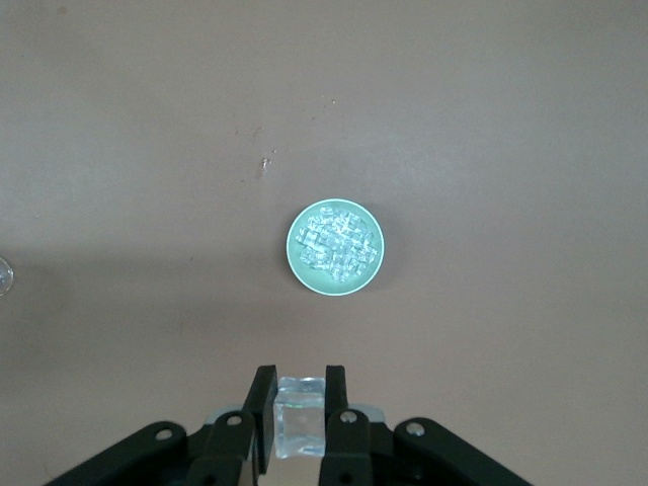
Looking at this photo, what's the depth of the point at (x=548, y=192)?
579mm
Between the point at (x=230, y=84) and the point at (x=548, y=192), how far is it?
495mm
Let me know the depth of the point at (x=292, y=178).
583mm
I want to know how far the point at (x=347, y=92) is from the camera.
568mm
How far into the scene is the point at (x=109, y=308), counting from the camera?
609mm
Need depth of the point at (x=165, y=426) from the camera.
110mm
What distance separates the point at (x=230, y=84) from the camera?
568mm
